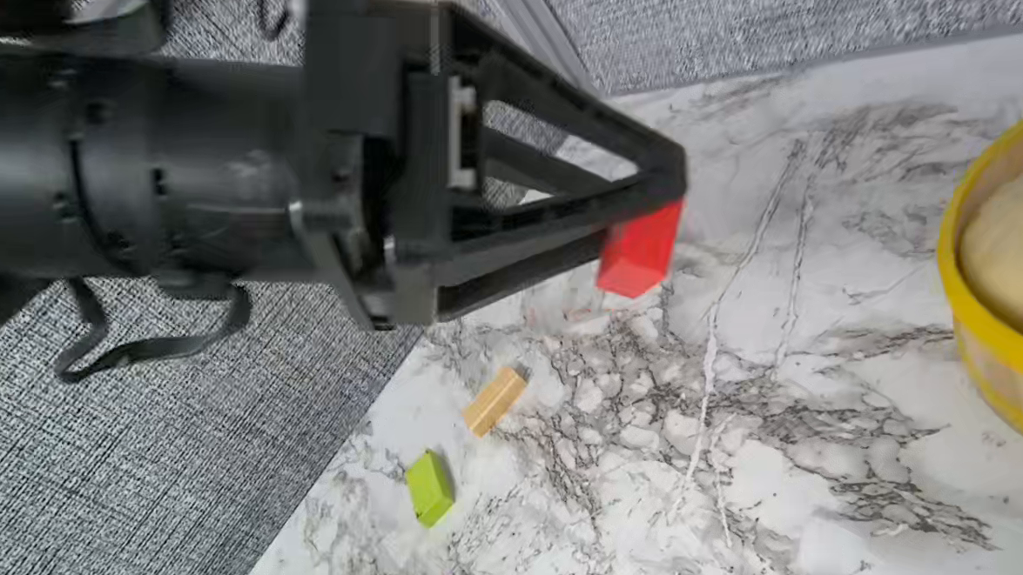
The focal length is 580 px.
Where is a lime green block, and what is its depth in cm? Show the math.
Position in the image: (427, 478)
Endpoints: (421, 455), (438, 519)
Size in the image = √((438 − 421)² + (519 − 455)²) = 66 px
True size ≈ 5.8 cm
Distance from the camera = focal length × true size ÷ size in the image = 580 × 5.8 ÷ 66 = 51.0 cm
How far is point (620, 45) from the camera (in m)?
0.70
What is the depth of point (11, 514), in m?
0.55
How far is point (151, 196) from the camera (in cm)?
14.2
